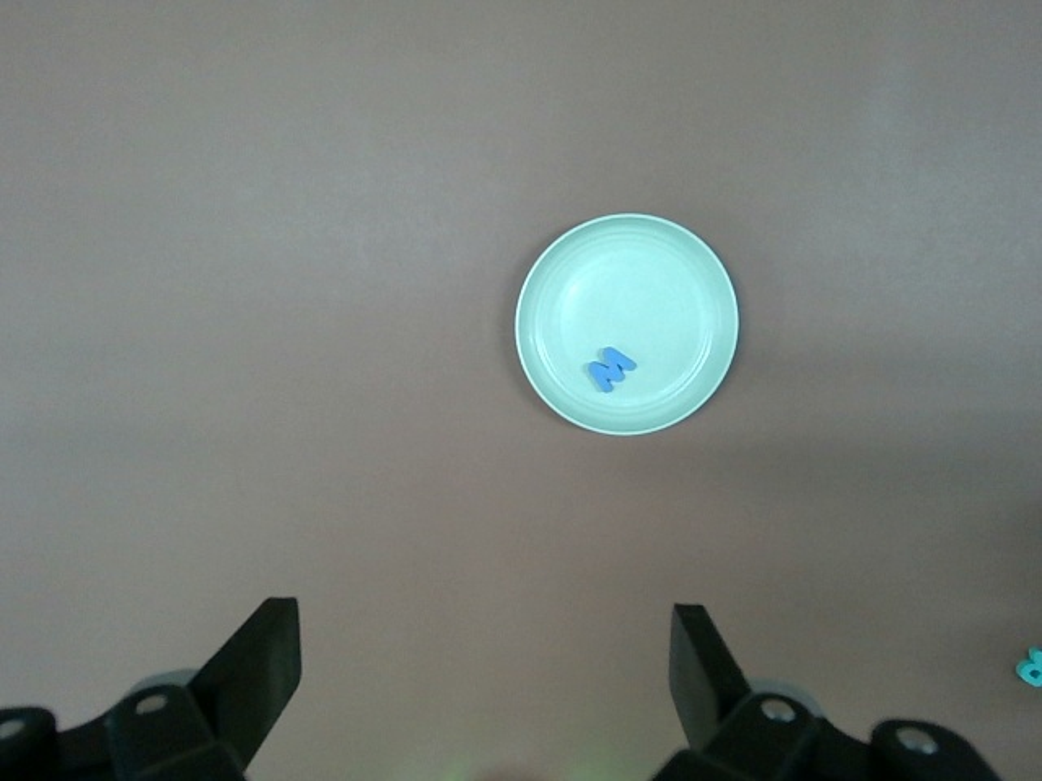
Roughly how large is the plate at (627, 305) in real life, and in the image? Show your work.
Real size ≈ 19.7 cm
Opposite edges: (517, 335), (736, 313)
Apparent size = √((736 − 517)² + (335 − 313)²) = 220 px
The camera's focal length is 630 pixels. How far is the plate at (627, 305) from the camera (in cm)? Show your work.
Depth = focal length × real size ÷ apparent size = 630 × 19.7 ÷ 220 = 56.4 cm
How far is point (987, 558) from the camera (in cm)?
61.1
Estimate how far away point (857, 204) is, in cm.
56.0
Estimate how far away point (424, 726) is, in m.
0.694
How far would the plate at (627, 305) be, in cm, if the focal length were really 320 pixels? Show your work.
Depth = focal length × real size ÷ apparent size = 320 × 19.7 ÷ 220 = 28.7 cm
